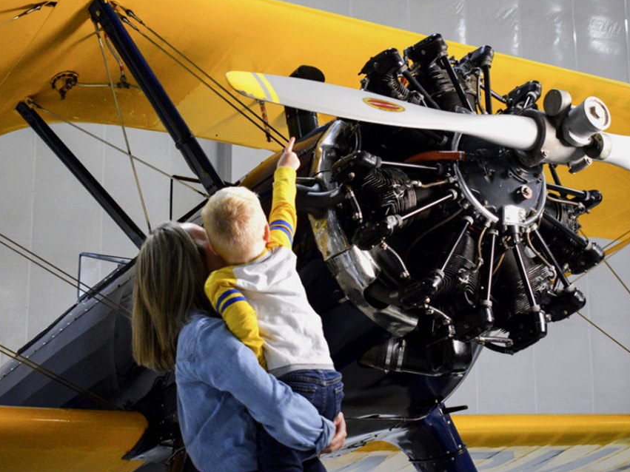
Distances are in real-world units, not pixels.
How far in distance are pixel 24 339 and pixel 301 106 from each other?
541cm

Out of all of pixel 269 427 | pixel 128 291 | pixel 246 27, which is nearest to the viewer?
pixel 269 427

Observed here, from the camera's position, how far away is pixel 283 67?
11.9ft

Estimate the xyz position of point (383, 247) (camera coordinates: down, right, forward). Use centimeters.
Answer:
(3, 17, 202)

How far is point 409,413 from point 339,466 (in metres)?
1.35

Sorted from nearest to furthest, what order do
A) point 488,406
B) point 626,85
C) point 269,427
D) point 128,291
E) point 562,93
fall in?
point 269,427 < point 562,93 < point 128,291 < point 626,85 < point 488,406

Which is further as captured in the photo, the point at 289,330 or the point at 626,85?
the point at 626,85

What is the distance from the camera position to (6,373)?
11.0ft

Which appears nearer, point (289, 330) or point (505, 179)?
point (289, 330)

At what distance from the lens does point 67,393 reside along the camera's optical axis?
9.48 feet

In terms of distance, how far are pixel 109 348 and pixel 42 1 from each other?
47.8 inches

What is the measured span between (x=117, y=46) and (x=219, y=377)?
1.72m

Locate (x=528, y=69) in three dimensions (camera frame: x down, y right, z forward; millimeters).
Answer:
(-804, 1031, 3990)

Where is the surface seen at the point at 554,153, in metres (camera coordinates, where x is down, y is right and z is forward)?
(-0.20, 0.58, 2.01)

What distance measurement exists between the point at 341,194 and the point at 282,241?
352 mm

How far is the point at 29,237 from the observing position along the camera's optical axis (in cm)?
681

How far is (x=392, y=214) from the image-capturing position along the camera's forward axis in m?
1.93

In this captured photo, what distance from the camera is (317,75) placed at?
272 centimetres

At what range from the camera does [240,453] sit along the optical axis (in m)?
1.55

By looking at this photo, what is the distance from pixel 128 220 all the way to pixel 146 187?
440 centimetres

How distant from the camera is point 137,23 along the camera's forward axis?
3.18 meters

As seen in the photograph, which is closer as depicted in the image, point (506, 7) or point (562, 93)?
point (562, 93)

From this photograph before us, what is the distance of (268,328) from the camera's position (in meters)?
1.55
